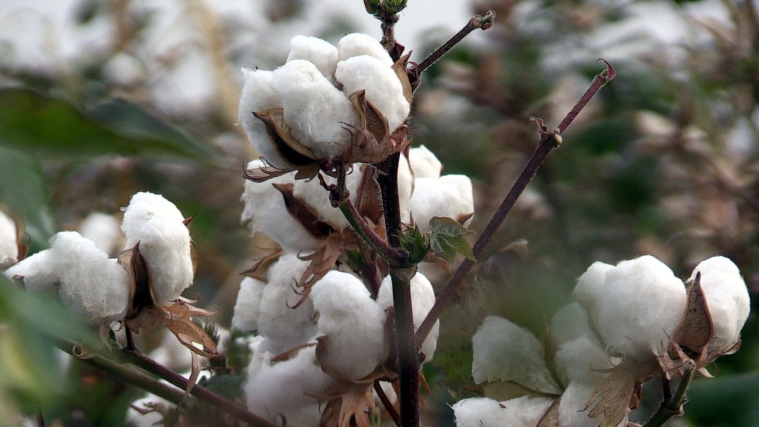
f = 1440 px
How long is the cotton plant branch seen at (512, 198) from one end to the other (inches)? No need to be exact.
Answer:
~5 in
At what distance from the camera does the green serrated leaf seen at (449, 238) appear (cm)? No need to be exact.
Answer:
~56 cm
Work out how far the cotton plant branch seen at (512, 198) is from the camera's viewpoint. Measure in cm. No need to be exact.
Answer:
~58 cm
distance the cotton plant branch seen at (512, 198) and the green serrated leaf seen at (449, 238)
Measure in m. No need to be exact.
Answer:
~0.04 m
